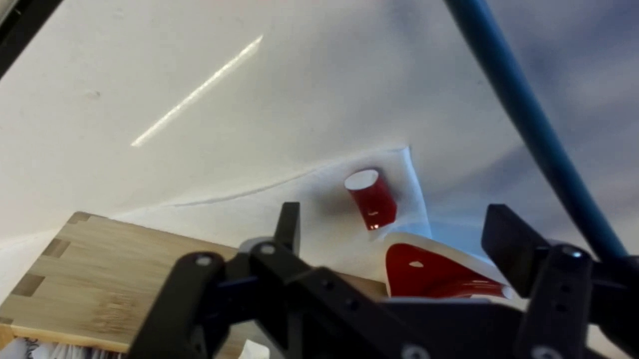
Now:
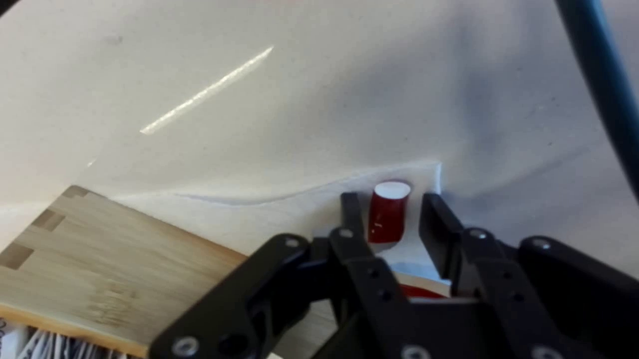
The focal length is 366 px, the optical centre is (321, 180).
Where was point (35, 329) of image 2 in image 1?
[57, 343]
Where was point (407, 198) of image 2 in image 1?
[384, 184]
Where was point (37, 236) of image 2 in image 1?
[47, 264]
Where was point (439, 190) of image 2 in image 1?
[414, 173]
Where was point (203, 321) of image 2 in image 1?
on the gripper
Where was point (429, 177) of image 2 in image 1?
[399, 162]
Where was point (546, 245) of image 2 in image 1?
on the gripper
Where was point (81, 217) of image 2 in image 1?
[84, 239]
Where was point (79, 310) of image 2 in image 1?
[86, 324]
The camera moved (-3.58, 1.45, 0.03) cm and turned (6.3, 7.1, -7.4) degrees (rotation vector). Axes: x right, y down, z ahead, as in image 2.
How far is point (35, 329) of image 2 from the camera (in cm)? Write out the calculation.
Same point in image 1: (57, 343)
Lens distortion: small
Without the rotation = (57, 343) rotated by (-6.3, -7.1, 7.4) degrees = (-64, 371)
Parallax in x = -64 − 35 = -99 px
Pixels from centre = -64 − 321 = -385 px
Depth = (focal length × move right − pixels from centre × move ahead) ÷ parallax = (366 × (-3.58) − (-385) × 0.03) ÷ (-99) = (-1310.28 − (-11.55)) ÷ (-99) = -1298.73 ÷ (-99) = 13.1 cm
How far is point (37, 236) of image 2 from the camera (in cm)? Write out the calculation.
Same point in image 1: (47, 264)
Lens distortion: small
Without the rotation = (47, 264) rotated by (-6.3, -7.1, 7.4) degrees = (-54, 275)
Parallax in x = -54 − 37 = -91 px
Pixels from centre = -54 − 321 = -375 px
Depth = (focal length × move right − pixels from centre × move ahead) ÷ parallax = (366 × (-3.58) − (-375) × 0.03) ÷ (-91) = (-1310.28 − (-11.25)) ÷ (-91) = -1299.03 ÷ (-91) = 14.3 cm
